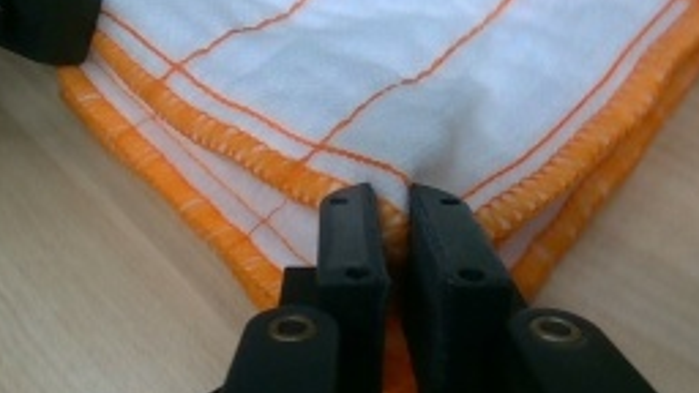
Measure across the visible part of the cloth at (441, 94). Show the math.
Real size: about 15.6 cm
Edge pixels: (64, 94), (683, 94)
Size in the image = 683 - 64 = 619 px
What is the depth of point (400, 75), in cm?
12.7
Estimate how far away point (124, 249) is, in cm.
15.4
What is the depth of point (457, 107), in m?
0.114
